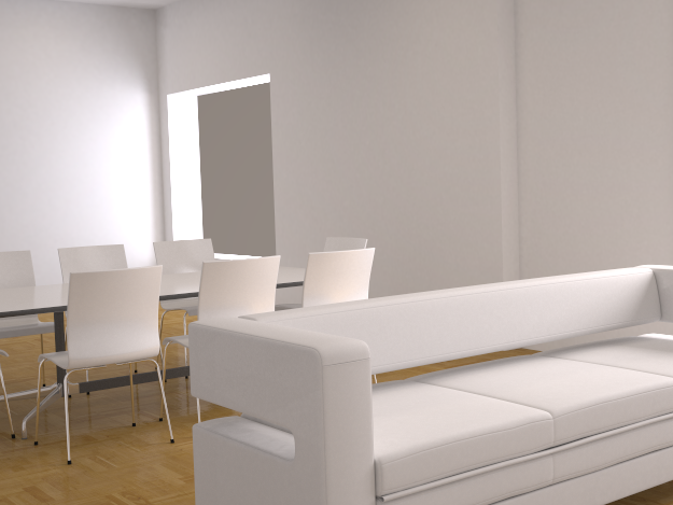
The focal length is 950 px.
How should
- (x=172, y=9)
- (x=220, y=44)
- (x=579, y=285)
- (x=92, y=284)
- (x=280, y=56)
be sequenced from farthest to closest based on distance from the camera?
(x=172, y=9), (x=220, y=44), (x=280, y=56), (x=92, y=284), (x=579, y=285)

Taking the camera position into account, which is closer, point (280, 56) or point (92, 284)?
point (92, 284)

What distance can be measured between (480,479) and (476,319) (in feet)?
3.14

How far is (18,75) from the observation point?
1077 centimetres

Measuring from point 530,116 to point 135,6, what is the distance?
20.1ft

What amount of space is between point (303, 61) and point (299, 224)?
1577 mm

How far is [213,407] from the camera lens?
5743 mm

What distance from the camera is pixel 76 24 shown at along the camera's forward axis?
1114 cm

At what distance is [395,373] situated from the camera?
6.57 metres

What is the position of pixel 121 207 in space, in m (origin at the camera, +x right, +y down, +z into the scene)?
(-2.57, -0.54, 11.53)

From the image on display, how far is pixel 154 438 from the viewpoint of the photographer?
5.07 metres

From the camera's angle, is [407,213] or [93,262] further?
[407,213]

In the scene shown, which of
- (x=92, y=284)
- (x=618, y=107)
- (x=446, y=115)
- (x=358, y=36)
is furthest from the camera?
(x=358, y=36)

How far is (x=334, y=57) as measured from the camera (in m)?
8.78

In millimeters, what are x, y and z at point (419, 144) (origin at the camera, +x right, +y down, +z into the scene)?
(690, -895, 7900)

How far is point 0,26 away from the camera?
34.9 ft

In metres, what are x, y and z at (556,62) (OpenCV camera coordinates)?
(1.60, -1.38, 6.89)

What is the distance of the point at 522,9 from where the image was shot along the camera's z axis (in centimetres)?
711

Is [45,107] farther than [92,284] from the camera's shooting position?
Yes

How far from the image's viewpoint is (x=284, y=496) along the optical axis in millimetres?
2842

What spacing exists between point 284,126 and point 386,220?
1.81 m

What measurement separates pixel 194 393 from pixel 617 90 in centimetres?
430

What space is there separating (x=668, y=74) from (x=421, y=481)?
4208 mm
